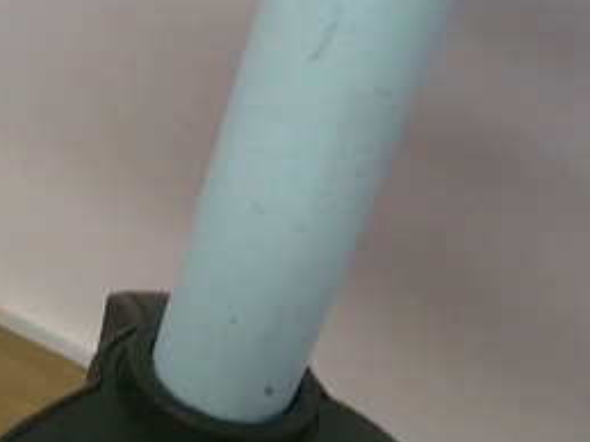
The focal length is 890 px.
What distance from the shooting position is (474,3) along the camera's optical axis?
1.483ft

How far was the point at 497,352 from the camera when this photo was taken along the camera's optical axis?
51.4 centimetres

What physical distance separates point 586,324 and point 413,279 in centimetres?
9.7

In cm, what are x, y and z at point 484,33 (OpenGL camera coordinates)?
(9.4, 9.3, -45.6)

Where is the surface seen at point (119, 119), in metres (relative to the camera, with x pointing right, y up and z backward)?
(-0.104, 0.060, -0.528)

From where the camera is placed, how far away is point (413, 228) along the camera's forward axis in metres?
0.502

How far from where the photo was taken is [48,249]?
0.574m

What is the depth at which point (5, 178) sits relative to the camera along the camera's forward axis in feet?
1.852

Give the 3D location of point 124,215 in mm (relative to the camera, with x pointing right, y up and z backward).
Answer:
(-106, 3, -550)

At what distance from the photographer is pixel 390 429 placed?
1.805 feet

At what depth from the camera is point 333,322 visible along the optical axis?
53.4 cm

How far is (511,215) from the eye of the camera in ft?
1.588

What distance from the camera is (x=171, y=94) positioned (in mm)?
513
